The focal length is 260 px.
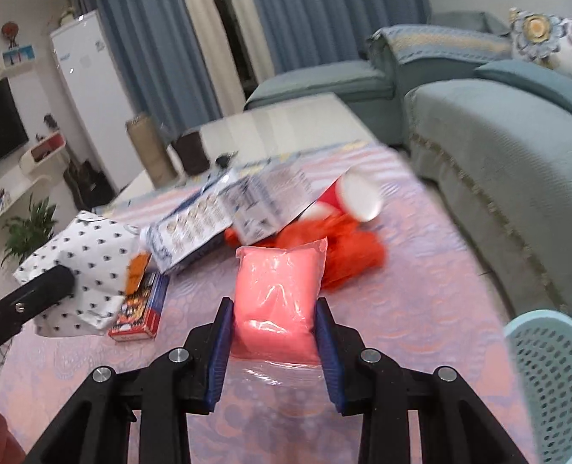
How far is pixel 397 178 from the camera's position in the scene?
331mm

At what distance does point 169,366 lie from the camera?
67 millimetres

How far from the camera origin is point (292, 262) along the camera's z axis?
126 millimetres

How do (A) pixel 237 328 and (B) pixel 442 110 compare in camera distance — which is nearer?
(A) pixel 237 328

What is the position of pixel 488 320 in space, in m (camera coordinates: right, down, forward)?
(0.162, 0.067, 0.152)

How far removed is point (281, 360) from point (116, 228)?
0.390 ft

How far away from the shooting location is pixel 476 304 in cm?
16.7

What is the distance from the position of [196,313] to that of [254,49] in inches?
88.48

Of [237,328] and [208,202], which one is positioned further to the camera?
[208,202]

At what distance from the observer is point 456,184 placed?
27.76 inches

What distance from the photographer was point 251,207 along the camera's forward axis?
0.224 meters

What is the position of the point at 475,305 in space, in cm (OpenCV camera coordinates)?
(15.5, 5.7, 16.7)

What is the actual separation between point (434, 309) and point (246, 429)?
169 millimetres

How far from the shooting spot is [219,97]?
2014 millimetres

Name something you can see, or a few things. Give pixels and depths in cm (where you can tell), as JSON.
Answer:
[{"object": "sofa", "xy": [532, 159]}, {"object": "small printed box", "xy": [140, 307], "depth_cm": 23.9}, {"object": "red cup", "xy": [355, 201], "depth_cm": 23.6}, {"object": "orange-red plastic bag", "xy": [353, 256], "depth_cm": 21.0}, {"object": "light blue basket", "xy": [553, 391]}]

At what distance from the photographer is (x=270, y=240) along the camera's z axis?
0.229 meters

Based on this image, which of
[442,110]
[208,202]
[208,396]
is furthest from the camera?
[442,110]

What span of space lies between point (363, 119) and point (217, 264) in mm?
1141
